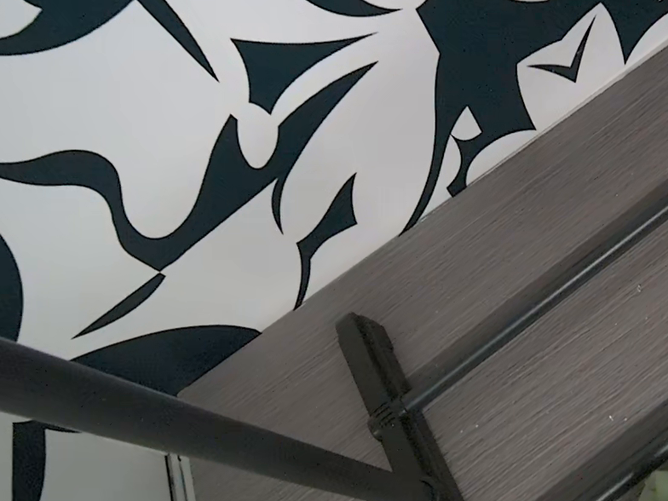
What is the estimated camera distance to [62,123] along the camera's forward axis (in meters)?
0.511

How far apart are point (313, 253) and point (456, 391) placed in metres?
0.216

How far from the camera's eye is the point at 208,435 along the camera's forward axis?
296 millimetres

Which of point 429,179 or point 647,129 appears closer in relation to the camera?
point 647,129

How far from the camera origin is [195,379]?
2.324ft

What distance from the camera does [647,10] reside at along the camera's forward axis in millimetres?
547

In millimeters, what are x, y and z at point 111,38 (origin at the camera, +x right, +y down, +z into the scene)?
(-140, -134, 481)

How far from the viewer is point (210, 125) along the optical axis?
1.761ft

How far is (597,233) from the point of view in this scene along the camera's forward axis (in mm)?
500

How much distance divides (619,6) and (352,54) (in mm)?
274

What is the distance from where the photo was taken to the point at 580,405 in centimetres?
43.5

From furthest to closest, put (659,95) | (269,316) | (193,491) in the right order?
(269,316) > (193,491) > (659,95)

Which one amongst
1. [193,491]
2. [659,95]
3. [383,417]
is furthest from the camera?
[193,491]

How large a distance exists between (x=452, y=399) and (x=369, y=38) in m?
0.302

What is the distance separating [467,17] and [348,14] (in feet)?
0.351

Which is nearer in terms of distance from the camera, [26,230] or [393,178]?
[26,230]

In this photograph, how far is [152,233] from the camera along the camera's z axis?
0.587 m

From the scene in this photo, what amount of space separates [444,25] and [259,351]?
14.54 inches

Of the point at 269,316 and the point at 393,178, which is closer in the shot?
the point at 393,178

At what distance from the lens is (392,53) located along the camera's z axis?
20.86 inches

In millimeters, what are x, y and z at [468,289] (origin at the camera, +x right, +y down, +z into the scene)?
(132, 35, 556)

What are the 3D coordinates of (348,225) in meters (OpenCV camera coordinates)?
(0.021, -0.024, 0.631)

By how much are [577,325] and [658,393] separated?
0.304 feet
